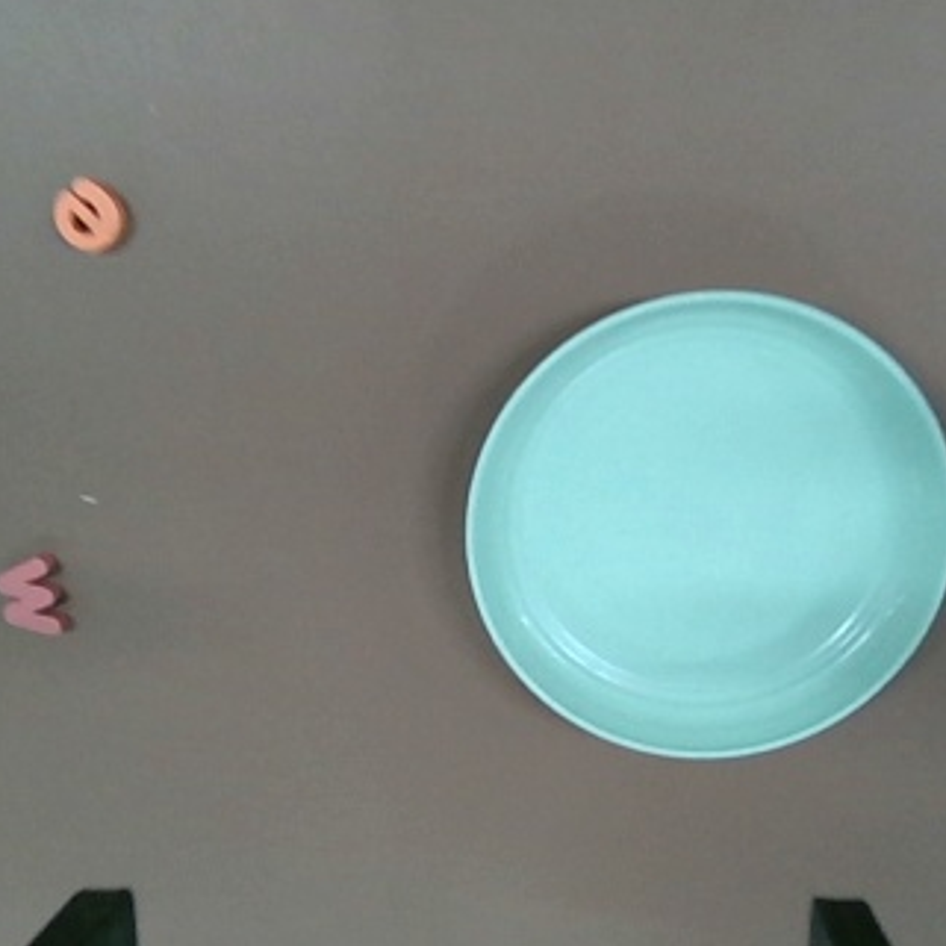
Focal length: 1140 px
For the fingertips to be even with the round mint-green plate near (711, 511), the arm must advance 31.8 centimetres.
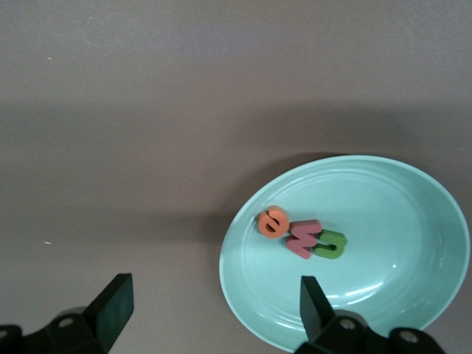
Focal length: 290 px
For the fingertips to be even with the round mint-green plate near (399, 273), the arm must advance 8.6 centimetres.
